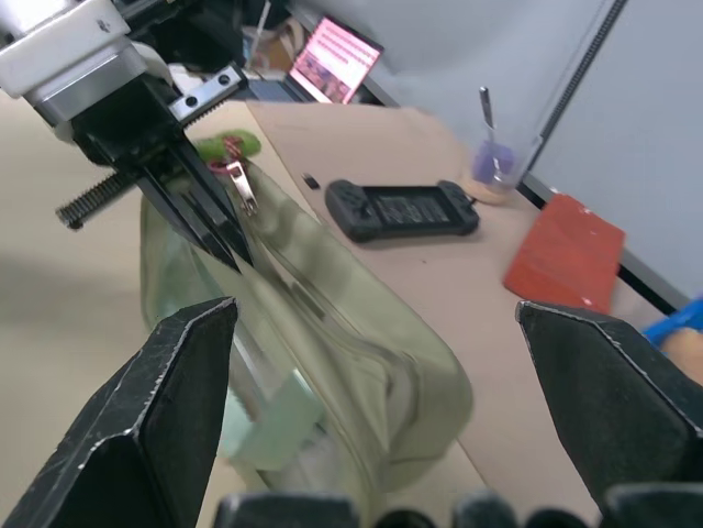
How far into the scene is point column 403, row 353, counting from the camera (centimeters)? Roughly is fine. 20
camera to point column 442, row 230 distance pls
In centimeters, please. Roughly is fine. 56
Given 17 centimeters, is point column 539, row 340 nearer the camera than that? yes
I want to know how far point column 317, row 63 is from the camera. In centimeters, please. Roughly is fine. 116
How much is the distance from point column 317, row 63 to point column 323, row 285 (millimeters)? 1084
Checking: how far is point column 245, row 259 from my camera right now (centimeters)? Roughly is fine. 21
